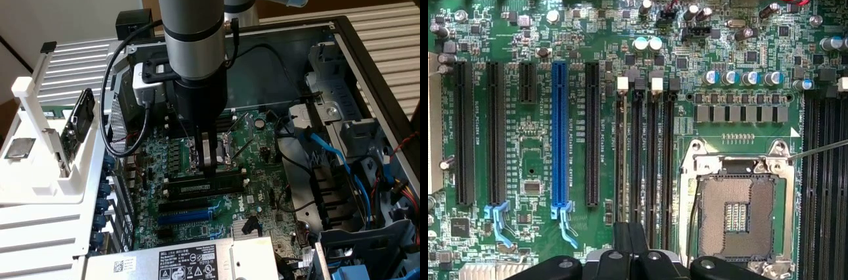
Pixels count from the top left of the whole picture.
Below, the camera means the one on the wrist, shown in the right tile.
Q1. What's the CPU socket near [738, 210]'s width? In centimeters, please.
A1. I'd say 5.0 cm.

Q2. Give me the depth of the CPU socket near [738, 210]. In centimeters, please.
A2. Its depth is about 20.2 cm.

